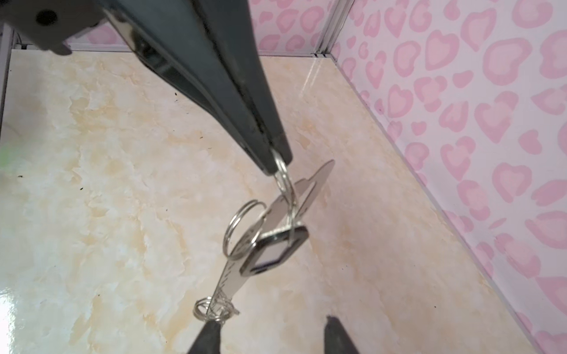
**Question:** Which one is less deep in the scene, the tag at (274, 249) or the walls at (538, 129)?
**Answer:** the tag

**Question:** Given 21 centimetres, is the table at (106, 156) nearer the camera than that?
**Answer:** no

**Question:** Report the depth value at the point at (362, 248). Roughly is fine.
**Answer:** 50 centimetres

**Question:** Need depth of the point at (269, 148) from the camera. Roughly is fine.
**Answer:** 9 centimetres

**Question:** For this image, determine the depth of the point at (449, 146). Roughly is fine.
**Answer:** 61 centimetres

